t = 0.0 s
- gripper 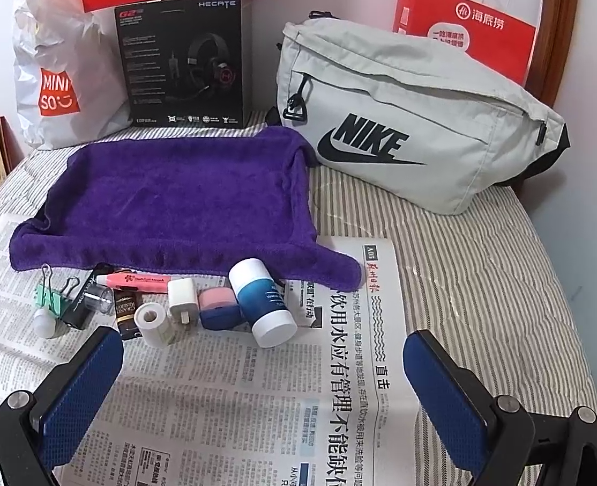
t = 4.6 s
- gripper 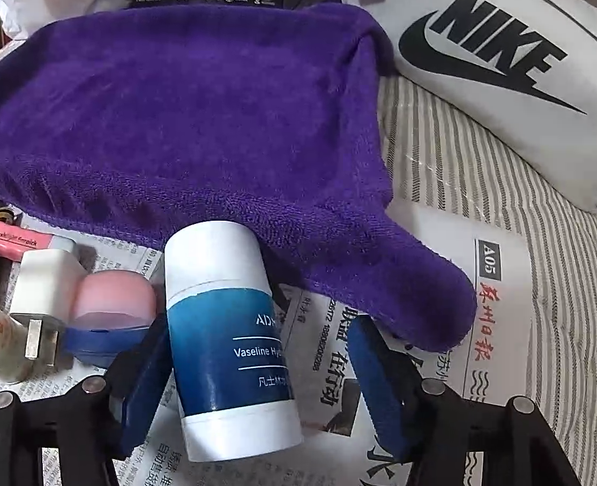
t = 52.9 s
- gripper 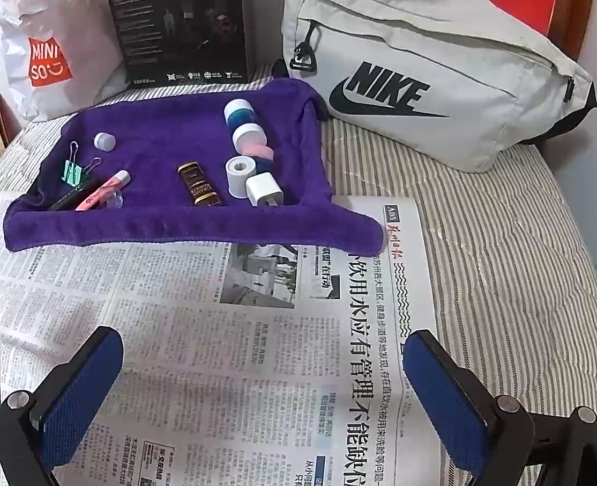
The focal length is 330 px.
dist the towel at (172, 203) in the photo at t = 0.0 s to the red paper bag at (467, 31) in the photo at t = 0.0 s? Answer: 50.0 cm
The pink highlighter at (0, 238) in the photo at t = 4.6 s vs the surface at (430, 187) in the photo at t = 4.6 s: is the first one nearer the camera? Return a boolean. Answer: True
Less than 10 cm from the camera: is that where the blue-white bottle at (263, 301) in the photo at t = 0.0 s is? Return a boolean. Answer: False
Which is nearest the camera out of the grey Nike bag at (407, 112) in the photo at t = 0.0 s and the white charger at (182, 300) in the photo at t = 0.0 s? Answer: The white charger
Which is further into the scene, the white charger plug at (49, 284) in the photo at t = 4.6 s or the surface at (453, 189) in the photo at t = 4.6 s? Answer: The surface at (453, 189) in the photo at t = 4.6 s
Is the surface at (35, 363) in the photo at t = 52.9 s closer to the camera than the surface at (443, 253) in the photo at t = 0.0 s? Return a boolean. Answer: True
